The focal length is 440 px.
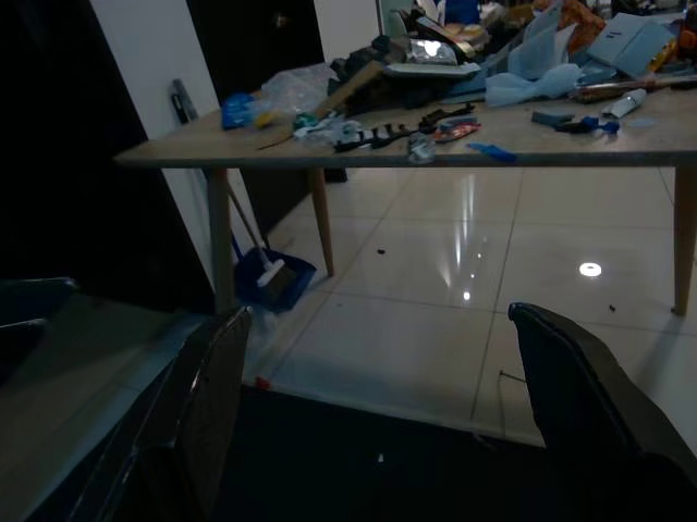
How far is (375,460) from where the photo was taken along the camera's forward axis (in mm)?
948

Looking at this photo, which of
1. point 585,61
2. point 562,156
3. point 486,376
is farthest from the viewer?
point 486,376

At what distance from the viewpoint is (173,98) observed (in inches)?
51.18

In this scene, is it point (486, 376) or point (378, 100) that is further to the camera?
point (486, 376)

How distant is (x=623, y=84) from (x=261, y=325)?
113.2cm

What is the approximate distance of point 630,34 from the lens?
65.9cm

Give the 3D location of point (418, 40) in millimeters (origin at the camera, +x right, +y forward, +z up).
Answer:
(137, 839, 402)

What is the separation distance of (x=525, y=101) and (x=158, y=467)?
0.730 meters

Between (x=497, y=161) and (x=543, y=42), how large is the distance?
0.286 meters

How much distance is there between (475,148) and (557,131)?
10.4cm

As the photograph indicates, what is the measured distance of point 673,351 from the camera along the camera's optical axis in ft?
3.468

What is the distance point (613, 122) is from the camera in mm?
516

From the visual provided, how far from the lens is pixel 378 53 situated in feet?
2.593

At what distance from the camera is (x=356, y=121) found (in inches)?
29.32

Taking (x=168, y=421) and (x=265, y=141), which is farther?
(x=265, y=141)

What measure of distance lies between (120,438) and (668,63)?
0.825 m

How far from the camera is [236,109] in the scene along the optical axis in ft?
2.846

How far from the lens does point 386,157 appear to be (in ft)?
1.971

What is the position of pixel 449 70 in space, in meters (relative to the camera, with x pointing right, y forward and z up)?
(0.175, 0.755, 0.312)

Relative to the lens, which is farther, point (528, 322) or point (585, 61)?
point (585, 61)

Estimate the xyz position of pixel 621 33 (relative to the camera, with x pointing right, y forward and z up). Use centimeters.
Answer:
(41.7, 67.3, 33.3)

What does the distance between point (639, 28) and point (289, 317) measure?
1126mm

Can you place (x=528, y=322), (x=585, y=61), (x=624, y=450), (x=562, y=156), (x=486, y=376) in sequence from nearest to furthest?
(x=624, y=450), (x=528, y=322), (x=562, y=156), (x=585, y=61), (x=486, y=376)
